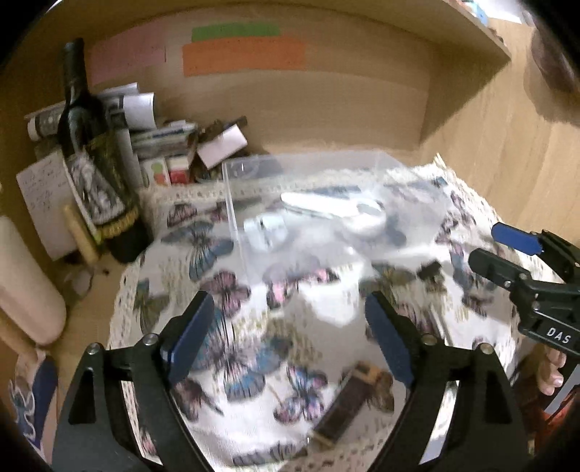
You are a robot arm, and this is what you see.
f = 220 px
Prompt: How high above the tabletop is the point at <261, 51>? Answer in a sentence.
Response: It's 0.223 metres up.

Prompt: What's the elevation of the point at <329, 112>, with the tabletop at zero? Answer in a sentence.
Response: Its height is 0.107 metres.

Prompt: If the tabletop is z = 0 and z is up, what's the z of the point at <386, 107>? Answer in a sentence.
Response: It's 0.131 metres up.

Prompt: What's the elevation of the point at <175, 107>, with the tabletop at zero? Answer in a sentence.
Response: Its height is 0.138 metres.

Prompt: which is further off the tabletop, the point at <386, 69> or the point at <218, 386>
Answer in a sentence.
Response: It's the point at <386, 69>.

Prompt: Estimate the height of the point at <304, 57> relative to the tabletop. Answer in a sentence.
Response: Its height is 0.213 metres.

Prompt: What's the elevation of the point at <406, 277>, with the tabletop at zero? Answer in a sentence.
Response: It's 0.000 metres up.

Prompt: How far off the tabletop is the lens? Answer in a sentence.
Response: The camera is at 0.184 metres.

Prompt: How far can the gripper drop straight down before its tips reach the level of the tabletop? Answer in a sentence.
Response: The drop is 0.071 metres.

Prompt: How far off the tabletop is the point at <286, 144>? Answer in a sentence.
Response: It's 0.043 metres up.

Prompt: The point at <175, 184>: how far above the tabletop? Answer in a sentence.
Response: It's 0.044 metres up.

